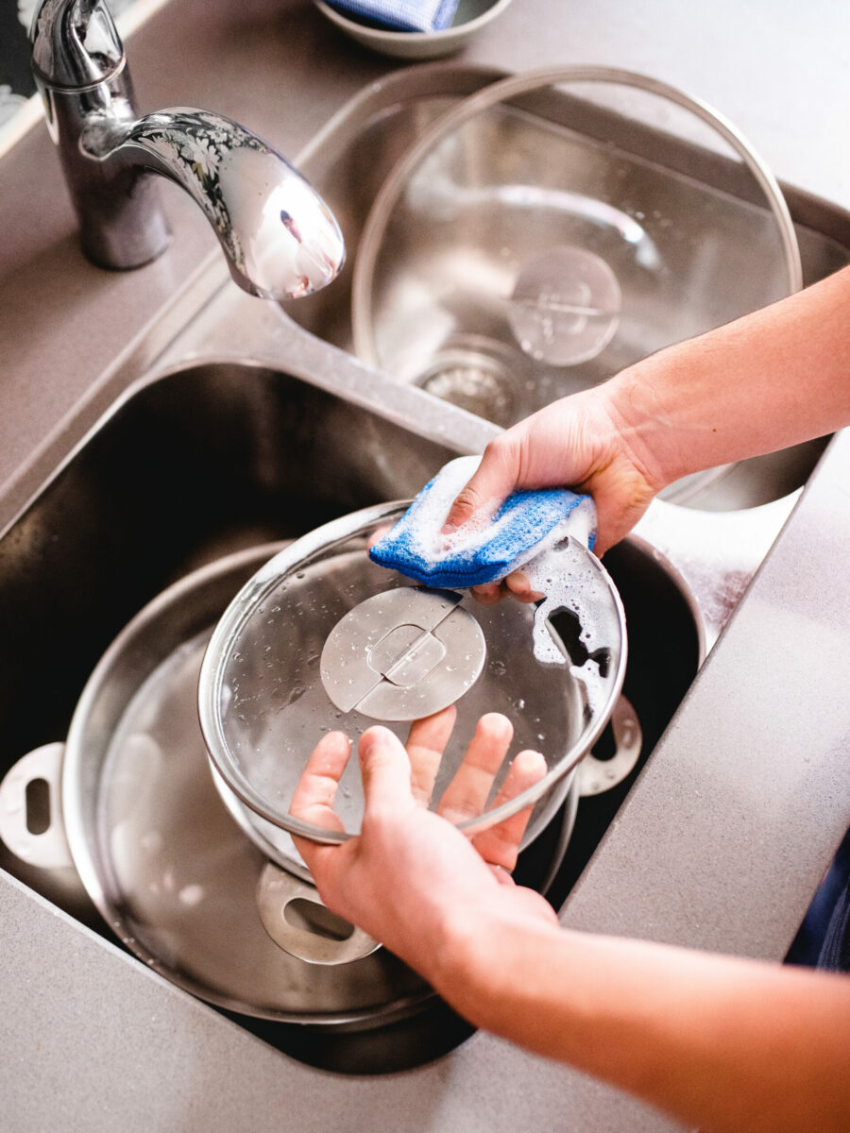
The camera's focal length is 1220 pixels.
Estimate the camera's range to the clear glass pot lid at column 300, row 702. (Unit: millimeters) The camera is 567 mm from the clear glass pot lid at column 300, row 702.
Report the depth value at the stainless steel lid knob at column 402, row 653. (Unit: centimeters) Around 55.5 cm.
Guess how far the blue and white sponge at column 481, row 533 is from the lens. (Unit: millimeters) Close to 568 mm.
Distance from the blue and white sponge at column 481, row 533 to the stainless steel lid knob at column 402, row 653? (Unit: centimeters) ~6.7 cm
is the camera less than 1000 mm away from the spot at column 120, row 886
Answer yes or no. Yes
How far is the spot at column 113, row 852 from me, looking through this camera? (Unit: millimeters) I'd estimate 689 mm.
